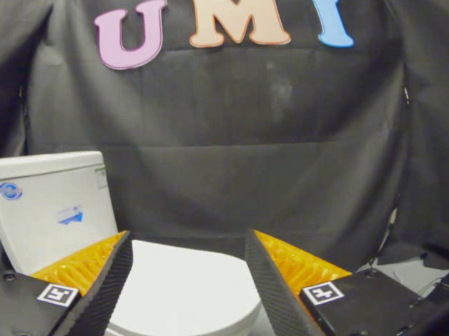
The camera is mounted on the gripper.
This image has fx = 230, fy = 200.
I want the one farther from the camera, the surface at (90, 157) or the surface at (256, 60).
Answer: The surface at (256, 60).
I want the one farther from the camera, the surface at (278, 88) or the surface at (6, 200).
Answer: The surface at (278, 88).
In this picture, how far from the camera is the surface at (192, 166) in meters?
Answer: 0.792 m.
Tell me if the surface at (324, 63) is beyond 1 m from the camera.
Answer: Nope.
Estimate the distance between the camera and the surface at (268, 62). Measure in meters.
Answer: 0.724 m.
